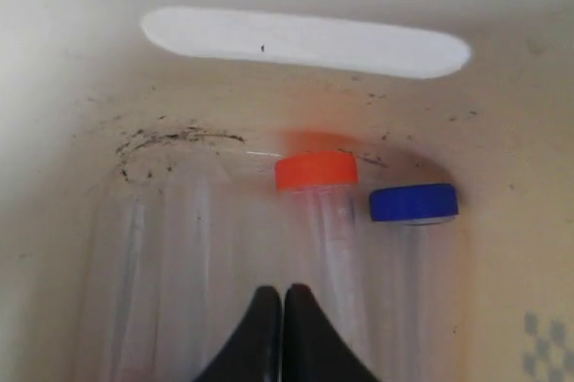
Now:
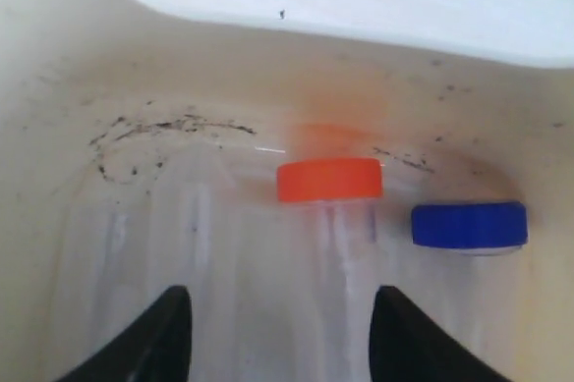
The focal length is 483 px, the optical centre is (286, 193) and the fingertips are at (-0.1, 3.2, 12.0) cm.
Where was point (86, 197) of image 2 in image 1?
[112, 196]
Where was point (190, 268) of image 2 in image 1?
[197, 251]
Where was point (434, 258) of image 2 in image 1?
[389, 231]
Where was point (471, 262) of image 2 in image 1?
[417, 231]
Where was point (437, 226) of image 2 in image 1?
[390, 204]
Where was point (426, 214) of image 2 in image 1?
[381, 196]
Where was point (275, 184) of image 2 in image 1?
[274, 177]
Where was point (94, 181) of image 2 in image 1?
[119, 182]
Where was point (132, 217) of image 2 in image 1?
[148, 211]
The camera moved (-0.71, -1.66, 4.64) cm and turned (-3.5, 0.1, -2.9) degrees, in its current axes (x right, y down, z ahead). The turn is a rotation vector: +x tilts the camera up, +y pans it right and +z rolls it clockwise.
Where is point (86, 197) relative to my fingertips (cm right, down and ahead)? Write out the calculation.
In image 1: (112, 196)
Lens distortion: small
With the camera's turn undone = (112, 196) rotated by (3.5, -0.1, 2.9) degrees = (112, 158)
Parallax in y = 158 - 197 = -39 px
Pixels from centre = 158 - 193 = -35 px
Depth = (focal length * move down - pixels from centre * move ahead) / parallax = (483 * (-1.66) - (-35) * 4.64) / (-39) = (-801.78 - (-162.4)) / (-39) = -639.38 / (-39) = 16.4 cm
Right of the camera = (x - centre x) * depth / focal length = (86 - 286) * 16.4 / 483 = -6.8 cm
Down from the camera = (y - centre y) * depth / focal length = (197 - 193) * 16.4 / 483 = 0.1 cm
From the fingertips = (right, down, depth) - fingertips = (-6.8, 0.1, 16.4) - (-0.1, 3.2, 12.0) = (-6.7, -3.1, 4.4) cm
Would closing now pinch that exact spot? no
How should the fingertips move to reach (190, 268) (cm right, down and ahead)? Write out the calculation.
In image 1: (197, 251)
Lens distortion: small
With the camera's turn undone = (197, 251) rotated by (3.5, -0.1, 2.9) degrees = (195, 217)
Parallax in y = 217 - 268 = -51 px
Pixels from centre = 217 - 193 = 24 px
Depth = (focal length * move down - pixels from centre * move ahead) / parallax = (483 * (-1.66) - 24 * 4.64) / (-51) = (-801.78 - 111.36) / (-51) = -913.14 / (-51) = 17.9 cm
Right of the camera = (x - centre x) * depth / focal length = (190 - 286) * 17.9 / 483 = -3.6 cm
Down from the camera = (y - centre y) * depth / focal length = (268 - 193) * 17.9 / 483 = 2.8 cm
From the fingertips = (right, down, depth) - fingertips = (-3.6, 2.8, 17.9) - (-0.1, 3.2, 12.0) = (-3.5, -0.4, 5.9) cm
Would closing now pinch that exact spot? no
